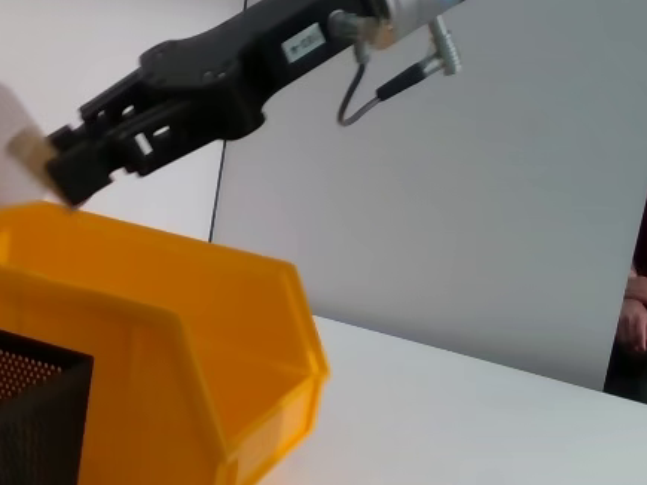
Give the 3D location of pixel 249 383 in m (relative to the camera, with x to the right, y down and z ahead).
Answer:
(-0.045, 0.086, 0.562)

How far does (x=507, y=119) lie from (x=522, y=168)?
4.8 cm

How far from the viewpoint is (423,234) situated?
86.6 cm

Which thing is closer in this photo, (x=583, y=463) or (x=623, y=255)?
(x=583, y=463)

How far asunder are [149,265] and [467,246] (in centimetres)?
36.9

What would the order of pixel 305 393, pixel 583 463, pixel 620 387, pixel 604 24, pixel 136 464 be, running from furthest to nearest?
pixel 620 387 → pixel 604 24 → pixel 583 463 → pixel 305 393 → pixel 136 464

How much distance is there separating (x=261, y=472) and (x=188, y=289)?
140 millimetres

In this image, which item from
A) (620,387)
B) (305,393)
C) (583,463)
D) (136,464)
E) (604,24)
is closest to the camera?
(136,464)

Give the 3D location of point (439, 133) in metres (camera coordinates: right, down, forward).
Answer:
(0.109, -0.103, 0.844)

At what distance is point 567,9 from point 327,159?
26.1 centimetres

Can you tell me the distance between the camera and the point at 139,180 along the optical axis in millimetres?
750

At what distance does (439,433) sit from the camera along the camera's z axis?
0.656 m

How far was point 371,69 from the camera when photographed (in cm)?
84.9

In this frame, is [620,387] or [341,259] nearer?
[341,259]

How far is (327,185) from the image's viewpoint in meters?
0.880

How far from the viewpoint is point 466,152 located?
0.842 m

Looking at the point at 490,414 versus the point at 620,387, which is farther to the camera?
the point at 620,387

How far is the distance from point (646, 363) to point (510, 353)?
4.323ft

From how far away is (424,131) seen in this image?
847 mm

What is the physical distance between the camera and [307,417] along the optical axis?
21.59 inches

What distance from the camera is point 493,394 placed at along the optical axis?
2.476 feet

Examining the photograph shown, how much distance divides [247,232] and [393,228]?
148 millimetres

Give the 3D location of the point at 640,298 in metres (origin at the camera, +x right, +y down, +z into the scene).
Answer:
(0.763, 0.135, 2.161)
